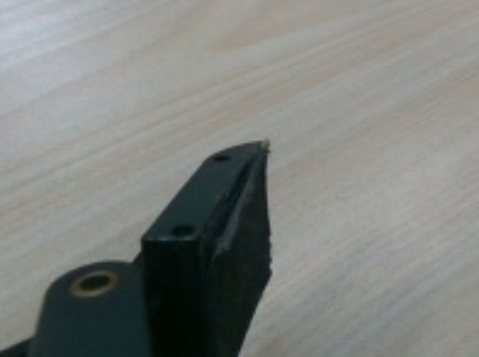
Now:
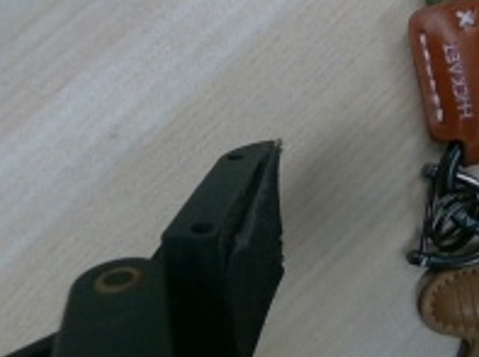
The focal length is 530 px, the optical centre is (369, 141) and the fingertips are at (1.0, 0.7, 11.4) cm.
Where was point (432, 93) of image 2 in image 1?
out of view
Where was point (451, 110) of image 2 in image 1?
out of view
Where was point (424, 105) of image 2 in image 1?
out of view
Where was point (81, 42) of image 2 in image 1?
[338, 60]
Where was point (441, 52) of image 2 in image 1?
out of view
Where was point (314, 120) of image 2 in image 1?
out of view
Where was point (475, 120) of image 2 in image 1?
out of view
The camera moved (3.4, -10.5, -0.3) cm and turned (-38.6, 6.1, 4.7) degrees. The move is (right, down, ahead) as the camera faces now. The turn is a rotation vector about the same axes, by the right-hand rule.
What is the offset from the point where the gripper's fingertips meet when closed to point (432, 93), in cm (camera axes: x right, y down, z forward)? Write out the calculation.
Match in image 1: out of view, so can't triangulate
Depth by eye: about 12.5 cm
Right of the camera = (x - centre x) * depth / focal length = (432 - 369) * 12.5 / 530 = 1.5 cm
Down from the camera = (y - centre y) * depth / focal length = (93 - 141) * 12.5 / 530 = -1.1 cm
From the fingertips = (right, down, depth) - fingertips = (1.5, -1.1, 12.5) - (1.0, 0.7, 11.4) = (0.5, -1.8, 1.1) cm
If I closed now, would that point be between the fingertips? no
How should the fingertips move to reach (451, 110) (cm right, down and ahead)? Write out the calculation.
Match in image 1: out of view, so can't triangulate
Depth by eye: about 12.4 cm
Right of the camera = (x - centre x) * depth / focal length = (451 - 369) * 12.4 / 530 = 1.9 cm
Down from the camera = (y - centre y) * depth / focal length = (110 - 141) * 12.4 / 530 = -0.7 cm
From the fingertips = (right, down, depth) - fingertips = (1.9, -0.7, 12.4) - (1.0, 0.7, 11.4) = (0.9, -1.4, 1.0) cm
If I closed now, would that point be between the fingertips? maybe
